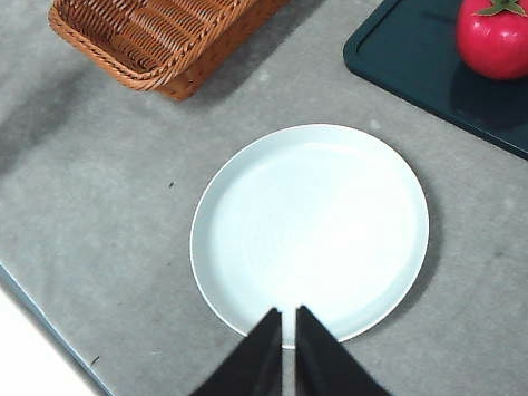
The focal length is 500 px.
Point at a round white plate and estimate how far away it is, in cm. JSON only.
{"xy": [313, 218], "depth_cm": 40.1}
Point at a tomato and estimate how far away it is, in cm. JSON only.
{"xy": [511, 30], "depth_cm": 36.3}
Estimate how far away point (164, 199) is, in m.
0.45
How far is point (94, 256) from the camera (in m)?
0.44
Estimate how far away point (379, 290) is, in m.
0.36
